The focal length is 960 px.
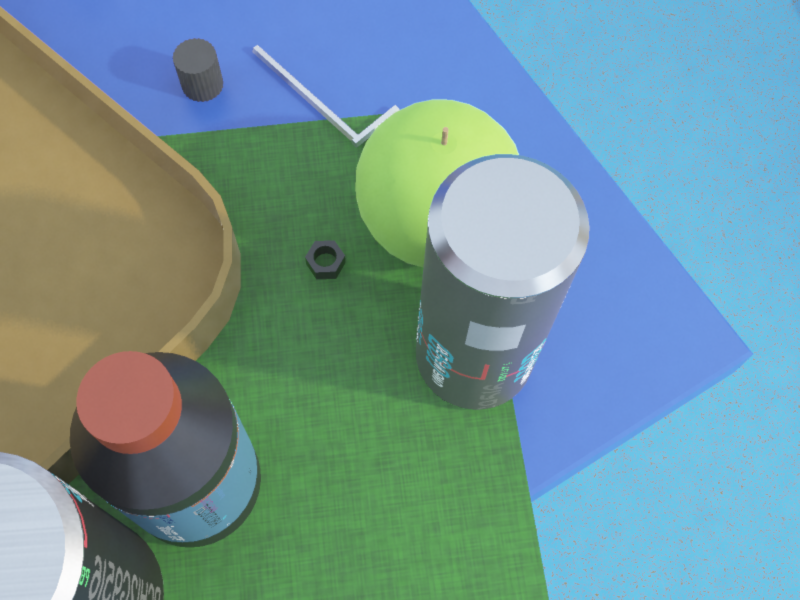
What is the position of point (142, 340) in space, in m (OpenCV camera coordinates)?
(-0.116, 0.018, 0.431)

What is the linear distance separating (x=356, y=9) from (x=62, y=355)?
0.235 m

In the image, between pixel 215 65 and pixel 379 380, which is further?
pixel 215 65

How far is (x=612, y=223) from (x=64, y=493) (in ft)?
0.932

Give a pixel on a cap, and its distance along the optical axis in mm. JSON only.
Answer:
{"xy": [198, 69], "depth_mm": 464}

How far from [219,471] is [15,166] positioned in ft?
0.727

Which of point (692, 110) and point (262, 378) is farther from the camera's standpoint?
point (692, 110)

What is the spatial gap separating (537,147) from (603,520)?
0.909 meters

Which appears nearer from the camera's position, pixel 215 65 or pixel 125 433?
pixel 125 433

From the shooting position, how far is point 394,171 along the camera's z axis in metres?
0.398

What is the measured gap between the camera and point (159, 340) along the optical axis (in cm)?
43.1

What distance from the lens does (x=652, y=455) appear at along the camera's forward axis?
1317 mm

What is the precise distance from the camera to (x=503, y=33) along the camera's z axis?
1.593 metres

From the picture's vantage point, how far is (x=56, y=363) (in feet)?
1.397

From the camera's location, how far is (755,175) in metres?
1.495

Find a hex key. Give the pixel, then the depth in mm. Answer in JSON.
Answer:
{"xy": [319, 104], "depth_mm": 480}

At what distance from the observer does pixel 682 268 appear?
17.84 inches

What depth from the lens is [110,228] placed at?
1.485 ft

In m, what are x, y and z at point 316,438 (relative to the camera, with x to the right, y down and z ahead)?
(-0.036, 0.060, 0.418)
